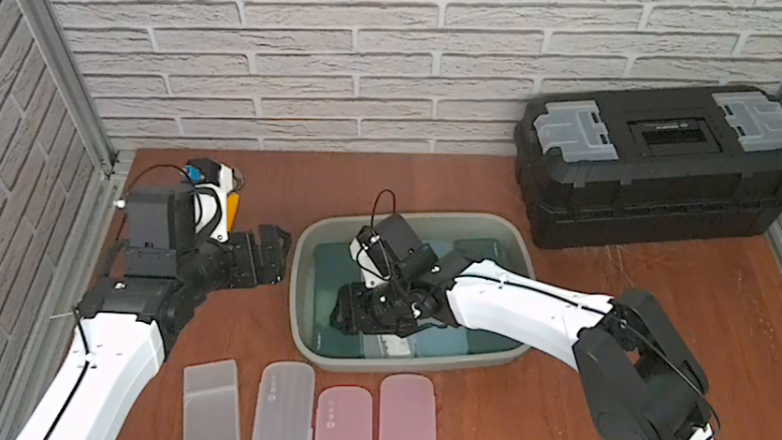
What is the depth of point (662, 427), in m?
0.572
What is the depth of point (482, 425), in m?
0.924
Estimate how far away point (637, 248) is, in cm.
111.5
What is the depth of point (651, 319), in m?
0.593
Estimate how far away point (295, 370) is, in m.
0.963
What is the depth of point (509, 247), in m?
1.068
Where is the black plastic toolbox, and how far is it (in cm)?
(607, 169), 98.6 cm
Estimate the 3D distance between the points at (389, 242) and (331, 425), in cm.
27.9
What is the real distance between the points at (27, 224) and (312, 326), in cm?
46.1
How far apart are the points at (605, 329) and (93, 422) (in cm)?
42.3
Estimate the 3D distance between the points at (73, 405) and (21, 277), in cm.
61.5
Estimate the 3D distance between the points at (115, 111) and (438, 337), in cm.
69.3
